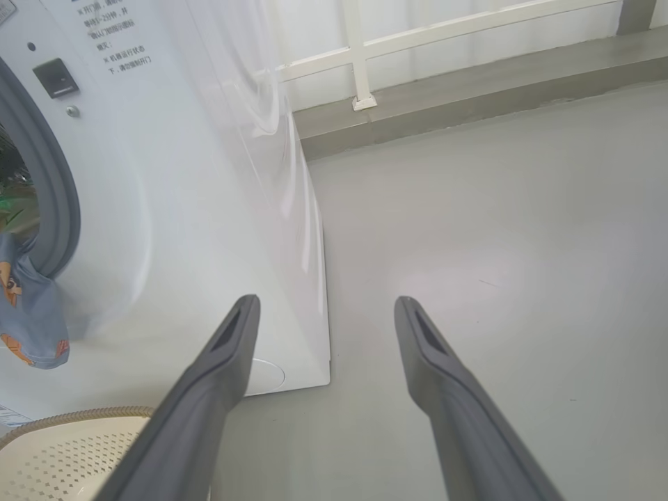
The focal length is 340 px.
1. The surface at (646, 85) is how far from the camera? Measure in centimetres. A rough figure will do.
79 centimetres from the camera.
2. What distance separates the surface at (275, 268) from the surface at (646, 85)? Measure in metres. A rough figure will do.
Roughly 1.02 metres in a straight line.
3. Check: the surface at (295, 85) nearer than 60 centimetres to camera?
No.
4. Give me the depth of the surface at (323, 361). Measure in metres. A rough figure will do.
About 0.43 metres from the camera.
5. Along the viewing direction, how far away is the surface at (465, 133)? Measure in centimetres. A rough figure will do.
84 centimetres or so.
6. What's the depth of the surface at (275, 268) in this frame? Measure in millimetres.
300 millimetres.
